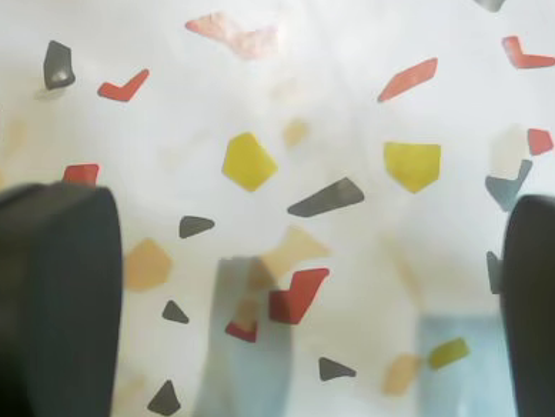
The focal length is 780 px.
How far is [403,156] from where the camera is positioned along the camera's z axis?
0.177 meters

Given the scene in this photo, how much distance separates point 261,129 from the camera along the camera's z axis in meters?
0.180

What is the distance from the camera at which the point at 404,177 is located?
6.96 inches

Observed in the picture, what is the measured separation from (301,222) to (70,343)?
0.306 ft

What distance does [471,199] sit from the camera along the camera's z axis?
0.575 ft

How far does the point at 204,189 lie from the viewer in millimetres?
183

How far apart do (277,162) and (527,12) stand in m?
0.062

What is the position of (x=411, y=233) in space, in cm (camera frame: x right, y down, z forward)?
(3.0, 0.6, 17.7)

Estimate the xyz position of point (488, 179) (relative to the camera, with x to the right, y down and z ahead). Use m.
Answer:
(0.047, -0.006, 0.174)

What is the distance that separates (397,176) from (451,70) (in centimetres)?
2.5

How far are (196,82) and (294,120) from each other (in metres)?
0.024

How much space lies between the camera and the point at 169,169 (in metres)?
0.184

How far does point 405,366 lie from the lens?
179mm

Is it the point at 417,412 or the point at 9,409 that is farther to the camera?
the point at 417,412

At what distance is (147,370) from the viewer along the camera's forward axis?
0.613 ft

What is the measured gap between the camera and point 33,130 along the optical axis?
0.188 metres

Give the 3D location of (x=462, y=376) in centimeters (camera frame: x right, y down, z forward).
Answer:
(4.3, 3.9, 17.7)

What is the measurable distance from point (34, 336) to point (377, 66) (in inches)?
4.50
